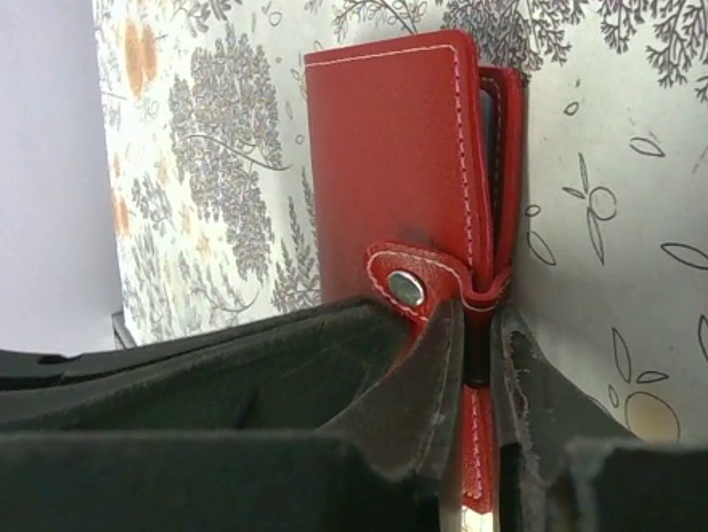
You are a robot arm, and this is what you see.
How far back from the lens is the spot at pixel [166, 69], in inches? ~15.0 inches
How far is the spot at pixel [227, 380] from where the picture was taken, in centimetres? ~16.0 centimetres
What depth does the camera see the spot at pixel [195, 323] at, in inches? ~16.2 inches
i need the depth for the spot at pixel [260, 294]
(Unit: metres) ~0.305 metres
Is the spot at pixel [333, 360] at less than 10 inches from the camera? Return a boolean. True
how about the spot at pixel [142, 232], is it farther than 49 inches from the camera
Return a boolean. False
